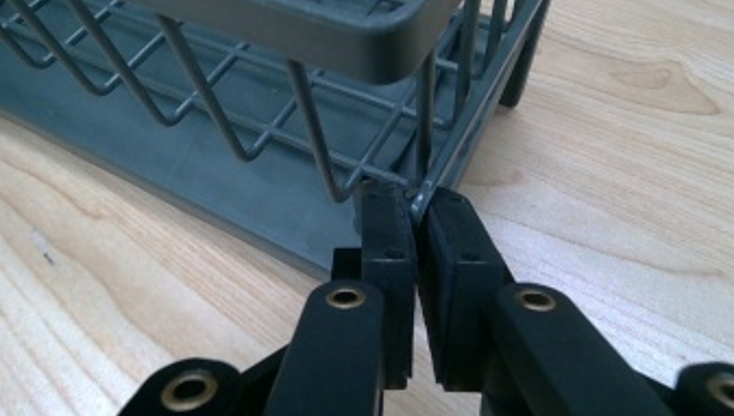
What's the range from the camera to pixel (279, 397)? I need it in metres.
0.05 metres
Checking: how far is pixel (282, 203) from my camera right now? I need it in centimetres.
15 centimetres
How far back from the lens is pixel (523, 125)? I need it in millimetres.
175 millimetres
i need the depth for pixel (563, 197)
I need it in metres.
0.16 metres
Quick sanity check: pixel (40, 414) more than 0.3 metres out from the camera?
no
